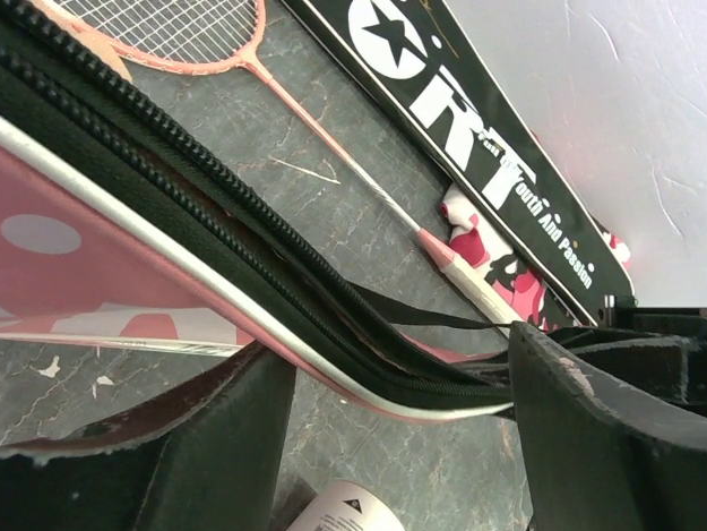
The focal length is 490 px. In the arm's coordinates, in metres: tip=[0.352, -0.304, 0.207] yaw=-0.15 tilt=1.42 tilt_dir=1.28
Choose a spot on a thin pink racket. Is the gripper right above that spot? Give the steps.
Thin pink racket: pixel (182, 36)
Going straight down, the gripper lands at: (175, 424)
Offset right in the image ≈ -0.057 m
Offset up in the image ≈ 0.268 m
Image right, in the arm's axes = (cos(yaw), sin(yaw)) = (cos(-0.15), sin(-0.15)) = (0.989, -0.149)
Image up, in the arm's axes = (-sin(yaw), cos(yaw)) = (0.149, 0.989)
Move = offset right × image right + offset up × image up = -0.057 × (0.989, -0.149) + 0.268 × (0.149, 0.989) = (-0.016, 0.274) m
Goal = tip + move = (0.352, -0.304) + (-0.016, 0.274) = (0.336, -0.030) m
Distance to move = √((-0.016)² + 0.274²) = 0.274 m
Lined up (within 0.02 m)? 0.274 ≥ 0.02, so no
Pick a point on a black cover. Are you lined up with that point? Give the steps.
Black cover: pixel (395, 42)
Going straight down, the gripper lands at: (175, 424)
Offset right in the image ≈ 0.116 m
Offset up in the image ≈ 0.372 m
Image right, in the arm's axes = (cos(yaw), sin(yaw)) = (cos(-0.15), sin(-0.15)) = (0.989, -0.149)
Image up, in the arm's axes = (-sin(yaw), cos(yaw)) = (0.149, 0.989)
Move = offset right × image right + offset up × image up = 0.116 × (0.989, -0.149) + 0.372 × (0.149, 0.989) = (0.170, 0.351) m
Goal = tip + move = (0.352, -0.304) + (0.170, 0.351) = (0.522, 0.047) m
Distance to move = √(0.170² + 0.351²) = 0.390 m
Lined up (within 0.02 m)? 0.390 ≥ 0.02, so no
